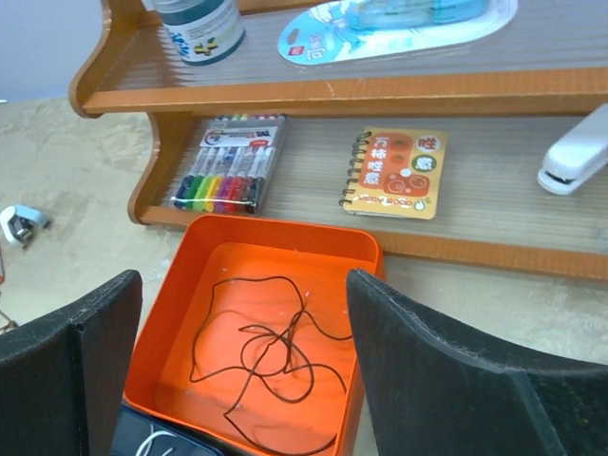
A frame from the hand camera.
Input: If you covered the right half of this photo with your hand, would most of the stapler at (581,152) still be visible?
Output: No
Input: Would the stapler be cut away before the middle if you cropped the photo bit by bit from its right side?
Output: Yes
